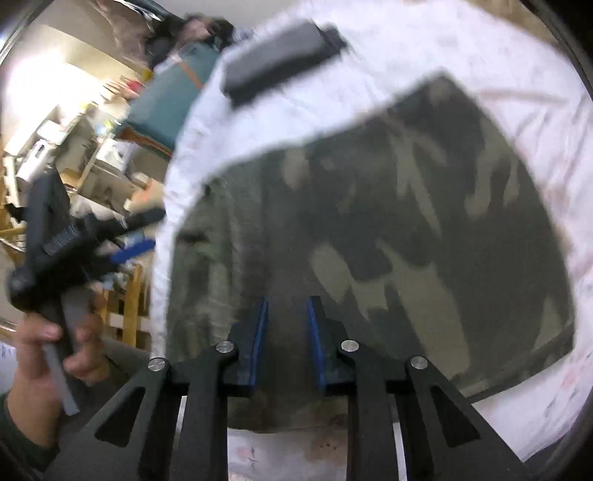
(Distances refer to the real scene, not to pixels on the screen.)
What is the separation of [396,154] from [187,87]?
79.1 centimetres

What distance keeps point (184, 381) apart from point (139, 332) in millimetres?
1630

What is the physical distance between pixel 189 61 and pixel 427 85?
0.927 m

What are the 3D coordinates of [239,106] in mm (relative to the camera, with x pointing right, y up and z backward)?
(-107, 314, -434)

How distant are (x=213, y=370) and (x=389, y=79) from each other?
38.1 cm

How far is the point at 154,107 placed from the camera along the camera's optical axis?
18.70 inches

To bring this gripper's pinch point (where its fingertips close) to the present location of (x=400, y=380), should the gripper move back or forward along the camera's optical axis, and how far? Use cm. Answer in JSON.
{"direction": "back", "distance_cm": 6.6}

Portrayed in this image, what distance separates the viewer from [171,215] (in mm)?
438

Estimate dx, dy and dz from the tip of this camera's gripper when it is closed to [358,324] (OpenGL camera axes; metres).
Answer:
(0.051, -0.020, -0.025)

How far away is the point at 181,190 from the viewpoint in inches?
18.10

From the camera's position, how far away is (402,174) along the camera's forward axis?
0.597 feet

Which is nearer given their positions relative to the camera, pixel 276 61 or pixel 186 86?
pixel 276 61

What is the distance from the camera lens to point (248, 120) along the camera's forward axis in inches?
16.14

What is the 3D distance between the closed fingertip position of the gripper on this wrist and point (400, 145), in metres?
0.186

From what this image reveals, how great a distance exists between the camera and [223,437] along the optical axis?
47mm

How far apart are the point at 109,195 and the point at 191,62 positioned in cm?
220.3

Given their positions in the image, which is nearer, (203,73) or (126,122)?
(126,122)

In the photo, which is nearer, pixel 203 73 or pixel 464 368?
pixel 464 368

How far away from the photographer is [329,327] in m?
0.095

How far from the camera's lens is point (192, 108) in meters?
0.618

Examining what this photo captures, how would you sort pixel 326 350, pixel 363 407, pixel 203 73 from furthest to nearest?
pixel 203 73 → pixel 326 350 → pixel 363 407

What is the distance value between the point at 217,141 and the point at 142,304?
4.471ft

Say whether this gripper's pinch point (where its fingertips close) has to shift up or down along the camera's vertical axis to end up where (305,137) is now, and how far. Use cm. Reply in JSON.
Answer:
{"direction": "up", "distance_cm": 19.3}

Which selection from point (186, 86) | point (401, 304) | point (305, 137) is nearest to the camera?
point (401, 304)

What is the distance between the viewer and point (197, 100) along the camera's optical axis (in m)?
0.649

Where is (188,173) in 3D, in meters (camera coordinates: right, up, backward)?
(-0.229, 0.168, -0.474)

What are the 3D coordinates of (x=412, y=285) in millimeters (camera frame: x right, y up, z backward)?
(92, -29, -148)
